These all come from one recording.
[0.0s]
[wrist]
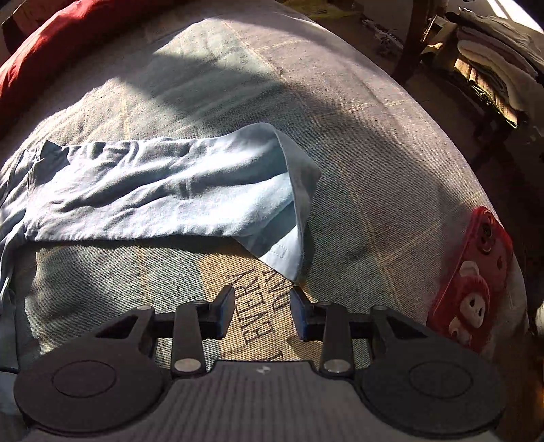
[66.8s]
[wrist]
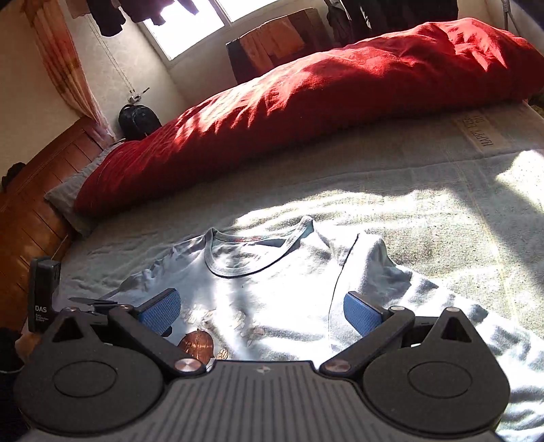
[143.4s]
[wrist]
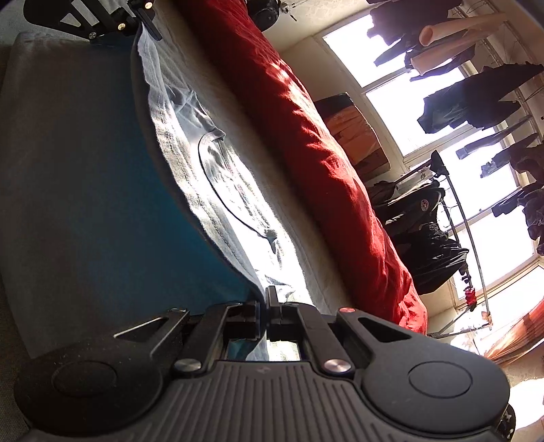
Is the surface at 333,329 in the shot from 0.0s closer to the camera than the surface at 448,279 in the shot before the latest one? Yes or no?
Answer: Yes
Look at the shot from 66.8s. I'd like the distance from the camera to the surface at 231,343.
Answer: 25.9 centimeters
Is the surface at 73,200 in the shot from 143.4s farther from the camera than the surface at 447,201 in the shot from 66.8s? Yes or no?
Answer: No
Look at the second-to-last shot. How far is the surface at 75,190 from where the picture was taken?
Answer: 109.7 centimeters
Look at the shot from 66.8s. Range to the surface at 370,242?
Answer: 25.5 centimeters
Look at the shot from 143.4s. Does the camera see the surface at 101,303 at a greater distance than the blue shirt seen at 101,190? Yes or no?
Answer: No
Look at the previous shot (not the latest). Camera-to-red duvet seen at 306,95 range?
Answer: 45.0 centimeters
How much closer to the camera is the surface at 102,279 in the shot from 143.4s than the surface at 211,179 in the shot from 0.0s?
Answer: 6.7 centimeters
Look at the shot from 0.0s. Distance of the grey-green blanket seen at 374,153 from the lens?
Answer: 19.3 centimeters
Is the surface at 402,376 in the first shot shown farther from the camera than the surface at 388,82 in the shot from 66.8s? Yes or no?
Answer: No
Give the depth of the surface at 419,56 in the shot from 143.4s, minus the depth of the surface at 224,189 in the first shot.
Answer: 96.3 centimeters
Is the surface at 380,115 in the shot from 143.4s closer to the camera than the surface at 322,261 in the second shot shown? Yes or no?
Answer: No
